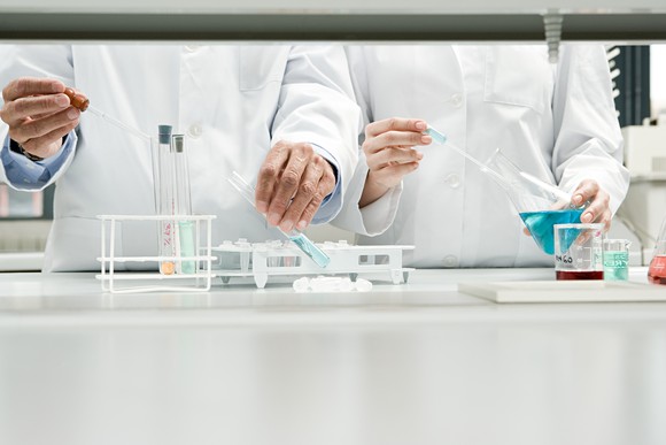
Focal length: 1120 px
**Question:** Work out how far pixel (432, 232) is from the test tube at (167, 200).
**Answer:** Approximately 0.75 meters

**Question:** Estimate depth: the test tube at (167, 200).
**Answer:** Approximately 1.33 meters

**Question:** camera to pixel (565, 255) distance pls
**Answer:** Approximately 1.26 meters

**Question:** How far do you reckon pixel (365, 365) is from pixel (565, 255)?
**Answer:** Approximately 0.48 meters

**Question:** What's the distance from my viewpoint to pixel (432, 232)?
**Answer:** Approximately 1.97 meters

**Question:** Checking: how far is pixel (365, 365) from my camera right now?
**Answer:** Approximately 0.84 meters

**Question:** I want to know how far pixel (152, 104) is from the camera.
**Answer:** Approximately 1.86 meters

